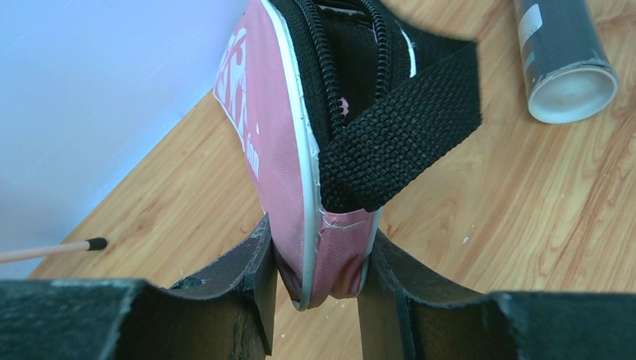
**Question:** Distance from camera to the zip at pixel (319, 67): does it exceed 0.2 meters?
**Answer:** no

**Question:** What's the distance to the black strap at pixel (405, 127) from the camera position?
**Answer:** Relative to the camera, the black strap at pixel (405, 127) sits at a depth of 0.070 meters.

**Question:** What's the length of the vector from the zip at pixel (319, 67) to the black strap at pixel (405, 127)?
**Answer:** Straight-line distance, the zip at pixel (319, 67) to the black strap at pixel (405, 127): 0.030 meters.

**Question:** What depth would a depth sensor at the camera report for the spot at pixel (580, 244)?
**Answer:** Measured from the camera, the spot at pixel (580, 244) is 0.257 meters away.

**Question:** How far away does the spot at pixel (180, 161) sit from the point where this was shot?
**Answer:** In camera coordinates, the spot at pixel (180, 161) has a depth of 0.553 meters.

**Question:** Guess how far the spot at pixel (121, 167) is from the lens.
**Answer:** The depth of the spot at pixel (121, 167) is 0.609 meters.

